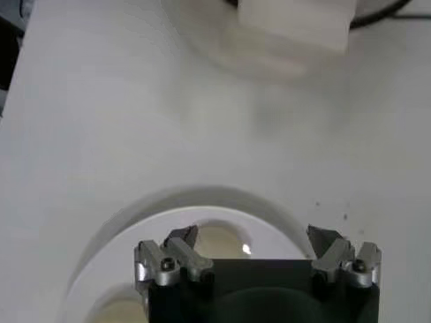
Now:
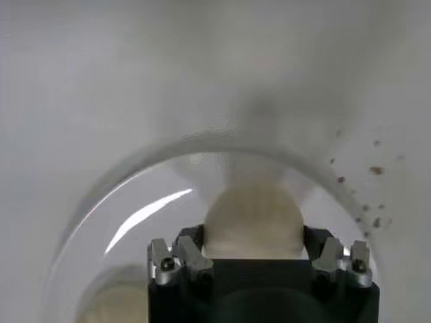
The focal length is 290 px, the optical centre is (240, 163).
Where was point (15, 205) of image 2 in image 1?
[52, 208]
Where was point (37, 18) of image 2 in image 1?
[98, 47]
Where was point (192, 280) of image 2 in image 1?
on the gripper
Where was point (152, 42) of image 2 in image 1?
[195, 83]
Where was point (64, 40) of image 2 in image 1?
[118, 69]
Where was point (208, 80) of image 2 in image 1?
[238, 123]
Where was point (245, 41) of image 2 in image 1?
[274, 94]
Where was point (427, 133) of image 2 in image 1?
[416, 196]
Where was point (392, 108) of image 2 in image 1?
[390, 170]
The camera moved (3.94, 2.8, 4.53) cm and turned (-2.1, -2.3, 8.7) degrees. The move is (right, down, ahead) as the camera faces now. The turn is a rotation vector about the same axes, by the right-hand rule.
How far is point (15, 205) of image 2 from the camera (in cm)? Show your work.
Match in image 1: (52, 208)
Lens distortion: small
Corrected for the turn = (52, 208) rotated by (2.1, 2.3, -8.7) degrees = (77, 222)
Parallax in x = 77 - 15 = 62 px
Pixels from centre = 77 - 240 = -163 px
Depth = (focal length * move right - pixels from centre * move ahead) / parallax = (290 * 3.94 - (-163) * 4.53) / 62 = (1142.6 - (-738.39)) / 62 = 1880.99 / 62 = 30.3 cm
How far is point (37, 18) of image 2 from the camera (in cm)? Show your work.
Match in image 1: (98, 47)
Lens distortion: small
Corrected for the turn = (98, 47) rotated by (2.1, 2.3, -8.7) degrees = (94, 59)
Parallax in x = 94 - 37 = 57 px
Pixels from centre = 94 - 240 = -146 px
Depth = (focal length * move right - pixels from centre * move ahead) / parallax = (290 * 3.94 - (-146) * 4.53) / 57 = (1142.6 - (-661.38)) / 57 = 1803.98 / 57 = 31.6 cm
